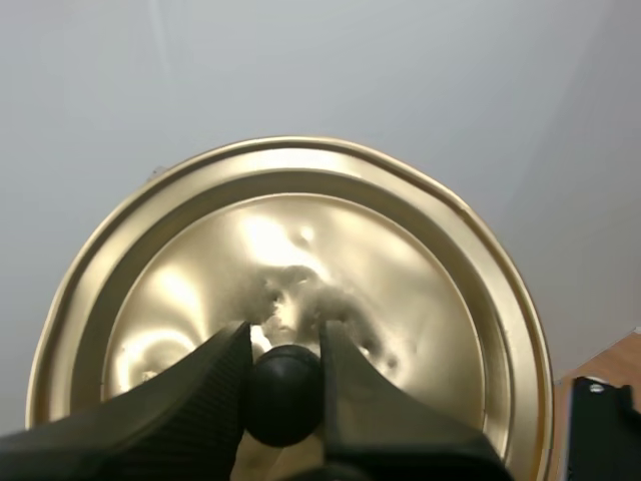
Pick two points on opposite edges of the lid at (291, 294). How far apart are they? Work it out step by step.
Real size ≈ 15.4 cm
Edge pixels: (69, 270), (538, 321)
Size in the image = √((538 − 69)² + (321 − 270)²) = 472 px
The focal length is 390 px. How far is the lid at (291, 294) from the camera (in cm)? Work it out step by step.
Depth = focal length × real size ÷ size in the image = 390 × 15.4 ÷ 472 = 12.7 cm
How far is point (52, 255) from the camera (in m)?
0.383
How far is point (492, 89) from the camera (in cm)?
46.7
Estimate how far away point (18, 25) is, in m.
0.321
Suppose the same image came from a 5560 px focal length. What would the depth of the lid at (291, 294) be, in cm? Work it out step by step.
Depth = focal length × real size ÷ size in the image = 5560 × 15.4 ÷ 472 = 181.4 cm
